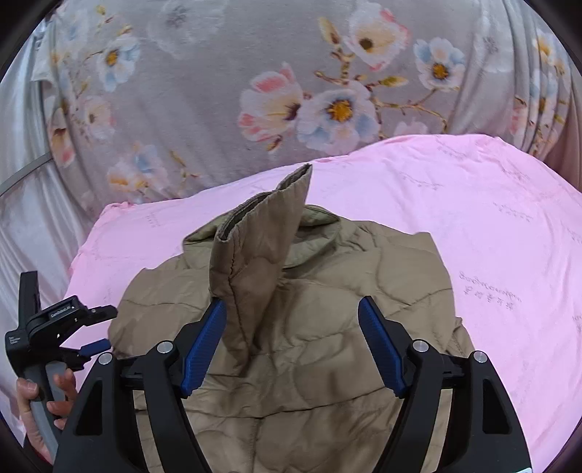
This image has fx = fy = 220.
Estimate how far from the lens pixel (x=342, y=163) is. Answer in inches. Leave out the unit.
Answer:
21.4
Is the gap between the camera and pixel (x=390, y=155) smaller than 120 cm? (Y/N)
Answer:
Y
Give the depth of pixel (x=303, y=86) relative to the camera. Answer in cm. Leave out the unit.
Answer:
43.6
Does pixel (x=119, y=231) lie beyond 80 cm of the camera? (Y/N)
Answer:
N
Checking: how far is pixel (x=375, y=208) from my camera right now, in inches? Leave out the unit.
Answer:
15.2
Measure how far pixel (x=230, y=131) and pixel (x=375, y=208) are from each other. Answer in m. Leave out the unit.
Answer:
0.406
